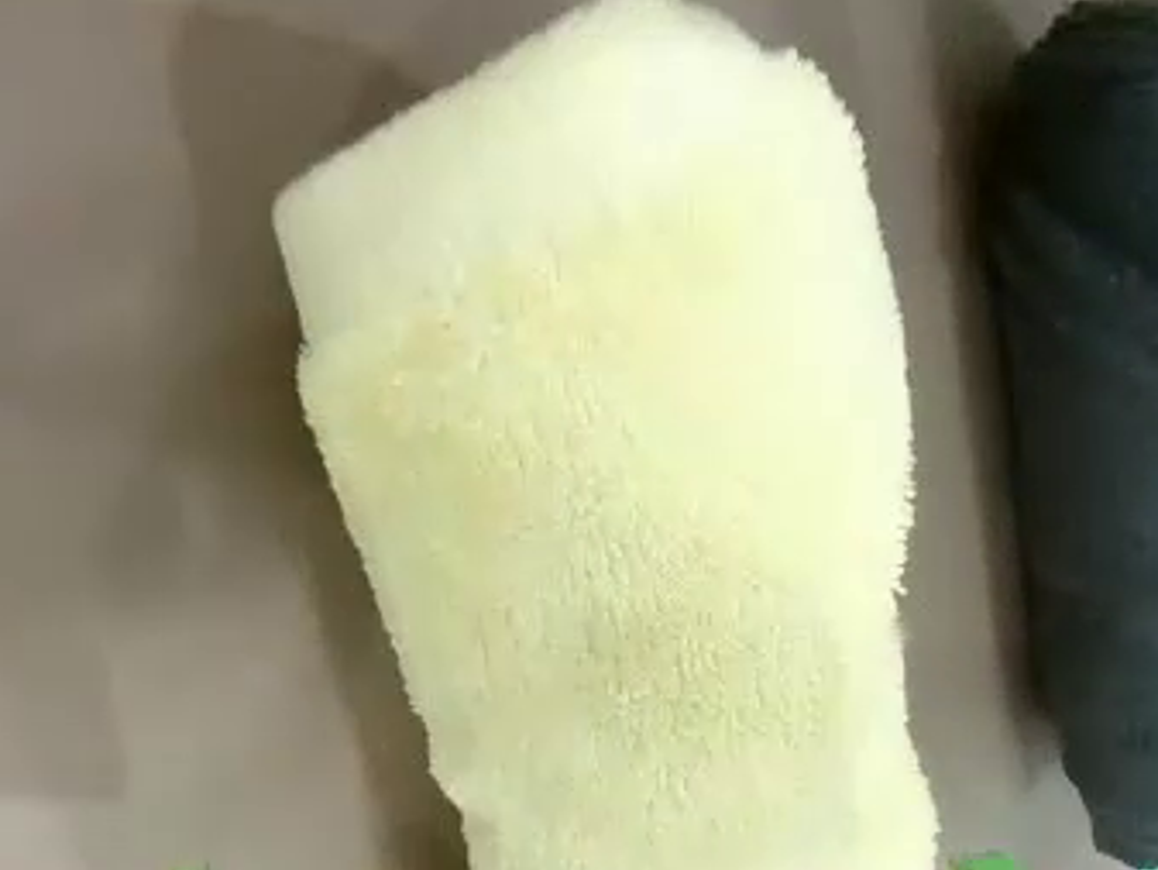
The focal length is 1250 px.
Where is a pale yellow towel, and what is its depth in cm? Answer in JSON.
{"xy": [627, 600], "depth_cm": 14.9}
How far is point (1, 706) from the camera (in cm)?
16.1
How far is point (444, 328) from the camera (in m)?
0.140
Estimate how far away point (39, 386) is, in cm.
15.9
